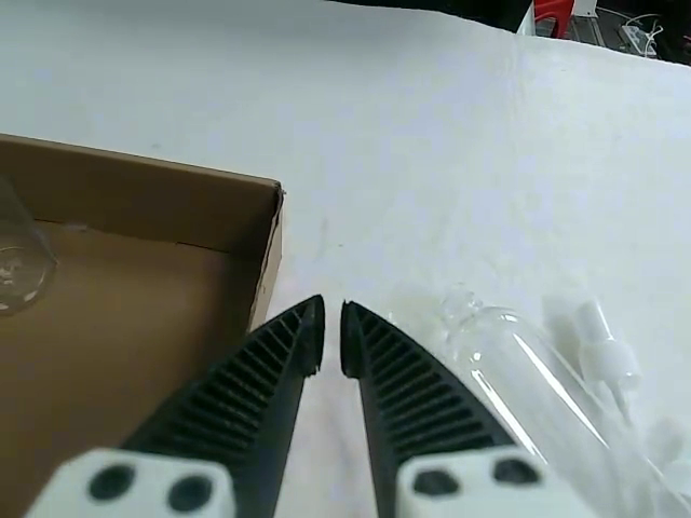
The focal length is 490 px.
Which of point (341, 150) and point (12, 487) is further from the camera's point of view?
point (341, 150)

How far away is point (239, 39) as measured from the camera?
37.5 cm

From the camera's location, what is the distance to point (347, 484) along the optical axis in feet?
0.632

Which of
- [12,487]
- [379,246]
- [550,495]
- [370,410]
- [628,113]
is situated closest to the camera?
[550,495]

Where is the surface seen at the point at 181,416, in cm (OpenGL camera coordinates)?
(-3.2, -2.9, -9.1)

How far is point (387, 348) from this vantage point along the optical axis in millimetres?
117

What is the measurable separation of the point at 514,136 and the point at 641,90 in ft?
0.444

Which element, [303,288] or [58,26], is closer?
[303,288]

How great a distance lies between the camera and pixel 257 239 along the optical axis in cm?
23.1

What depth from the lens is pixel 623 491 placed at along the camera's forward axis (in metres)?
0.202

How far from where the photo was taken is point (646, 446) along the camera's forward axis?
0.706 feet

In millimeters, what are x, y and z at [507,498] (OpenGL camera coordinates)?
(22, -34, -70)

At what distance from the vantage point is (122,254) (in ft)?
0.797

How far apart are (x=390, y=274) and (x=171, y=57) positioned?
0.769 ft

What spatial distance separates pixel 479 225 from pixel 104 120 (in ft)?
0.785

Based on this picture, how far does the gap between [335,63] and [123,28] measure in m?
0.160

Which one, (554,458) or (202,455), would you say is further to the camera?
(554,458)

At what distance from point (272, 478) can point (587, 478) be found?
0.161 metres

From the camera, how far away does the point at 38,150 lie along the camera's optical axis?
0.198 meters

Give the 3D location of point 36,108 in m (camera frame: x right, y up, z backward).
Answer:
(-0.198, 0.094, -0.303)

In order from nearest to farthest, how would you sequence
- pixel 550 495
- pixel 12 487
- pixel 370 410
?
pixel 550 495 → pixel 370 410 → pixel 12 487

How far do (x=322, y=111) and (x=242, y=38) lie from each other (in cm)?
10.3

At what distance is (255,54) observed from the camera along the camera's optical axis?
36.6cm
